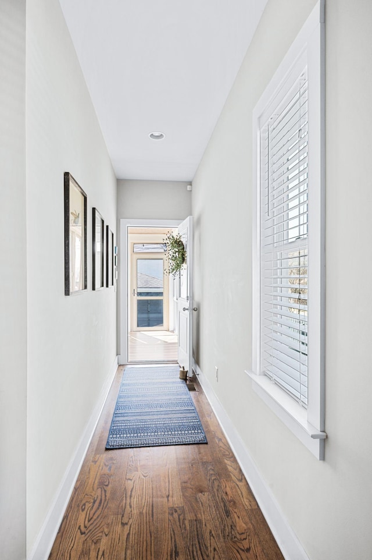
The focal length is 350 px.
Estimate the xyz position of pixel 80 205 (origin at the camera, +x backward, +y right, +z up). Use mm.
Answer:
(-2318, -690, 485)

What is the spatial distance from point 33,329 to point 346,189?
1.25 metres

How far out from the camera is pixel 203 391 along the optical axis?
3.75m

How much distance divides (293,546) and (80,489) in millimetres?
1208

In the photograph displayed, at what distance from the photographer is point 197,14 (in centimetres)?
191

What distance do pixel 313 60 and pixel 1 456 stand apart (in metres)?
1.76

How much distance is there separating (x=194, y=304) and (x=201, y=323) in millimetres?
521

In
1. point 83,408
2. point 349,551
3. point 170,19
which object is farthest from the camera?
point 83,408

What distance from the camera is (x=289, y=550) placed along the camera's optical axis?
1477 mm

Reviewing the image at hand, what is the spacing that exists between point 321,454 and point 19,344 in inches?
44.7

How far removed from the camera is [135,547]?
5.22 ft

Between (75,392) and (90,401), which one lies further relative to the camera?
(90,401)

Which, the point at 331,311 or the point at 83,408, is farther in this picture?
the point at 83,408

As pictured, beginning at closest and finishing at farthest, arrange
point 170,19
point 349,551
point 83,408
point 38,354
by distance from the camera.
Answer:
point 349,551
point 38,354
point 170,19
point 83,408

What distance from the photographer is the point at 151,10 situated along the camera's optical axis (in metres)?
1.88

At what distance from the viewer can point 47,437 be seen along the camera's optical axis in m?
1.61

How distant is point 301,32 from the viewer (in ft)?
4.45

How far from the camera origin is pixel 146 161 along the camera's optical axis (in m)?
4.28

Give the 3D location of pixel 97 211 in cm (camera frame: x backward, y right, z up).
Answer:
(-307, -77, 59)

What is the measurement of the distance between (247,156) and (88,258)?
1303 mm

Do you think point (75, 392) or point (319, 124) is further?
point (75, 392)

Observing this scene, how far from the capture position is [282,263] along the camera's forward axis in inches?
68.5

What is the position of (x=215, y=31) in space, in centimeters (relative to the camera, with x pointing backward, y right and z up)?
(-205, 17, 143)
